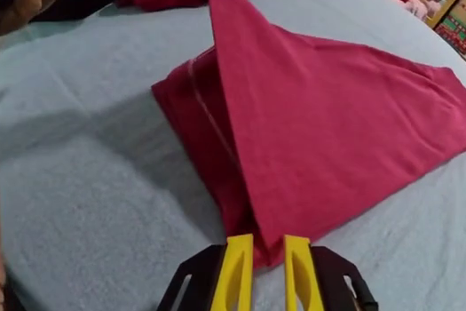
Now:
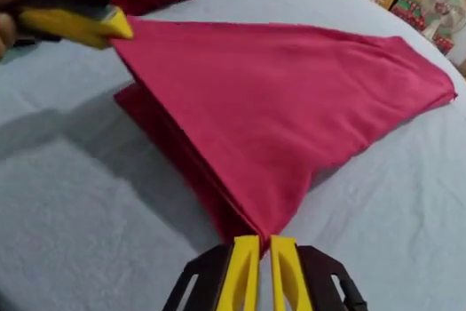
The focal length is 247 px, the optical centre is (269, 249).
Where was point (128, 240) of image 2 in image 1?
[165, 259]
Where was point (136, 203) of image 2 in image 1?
[176, 221]
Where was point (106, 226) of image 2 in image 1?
[143, 240]
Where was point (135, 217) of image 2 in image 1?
[174, 236]
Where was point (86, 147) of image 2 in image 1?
[126, 149]
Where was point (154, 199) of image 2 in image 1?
[195, 220]
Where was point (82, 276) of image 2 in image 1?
[114, 289]
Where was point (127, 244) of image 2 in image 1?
[164, 263]
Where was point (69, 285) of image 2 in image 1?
[100, 295]
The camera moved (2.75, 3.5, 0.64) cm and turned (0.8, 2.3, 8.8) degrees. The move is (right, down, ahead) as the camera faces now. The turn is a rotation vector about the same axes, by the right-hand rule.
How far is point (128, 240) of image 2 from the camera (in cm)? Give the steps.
Same point in image 1: (165, 259)
Lens distortion: too large to triangulate
Depth ≈ 20.4 cm
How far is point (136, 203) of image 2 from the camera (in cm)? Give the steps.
Same point in image 1: (176, 221)
Lens distortion: too large to triangulate
Depth ≈ 21.7 cm
